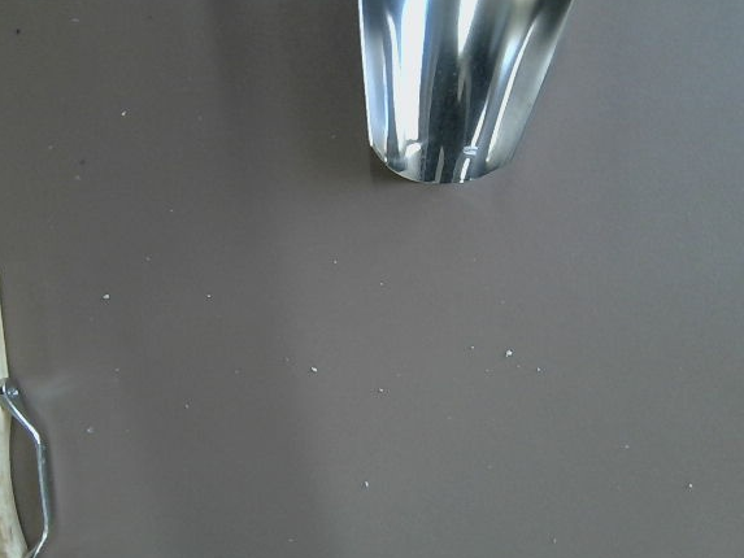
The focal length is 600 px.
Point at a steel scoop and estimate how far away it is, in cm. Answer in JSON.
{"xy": [456, 64], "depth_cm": 28.0}
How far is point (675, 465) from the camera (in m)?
0.32
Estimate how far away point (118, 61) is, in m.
0.31
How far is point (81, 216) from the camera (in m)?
0.32
